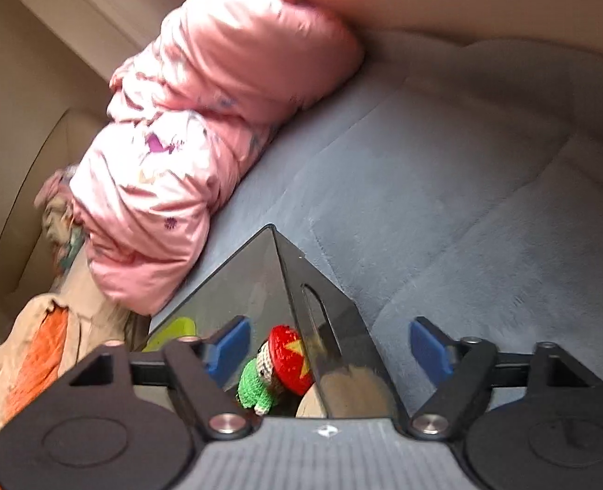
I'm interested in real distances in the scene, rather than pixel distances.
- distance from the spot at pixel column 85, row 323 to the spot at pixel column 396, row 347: 0.979 metres
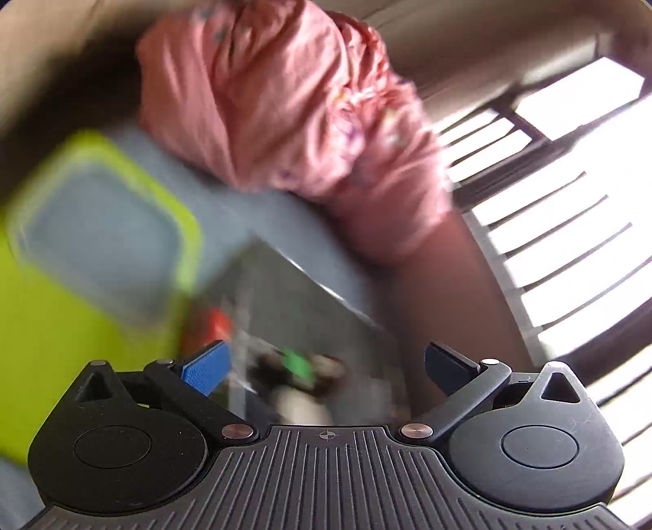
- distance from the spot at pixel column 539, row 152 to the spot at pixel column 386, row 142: 0.648 metres
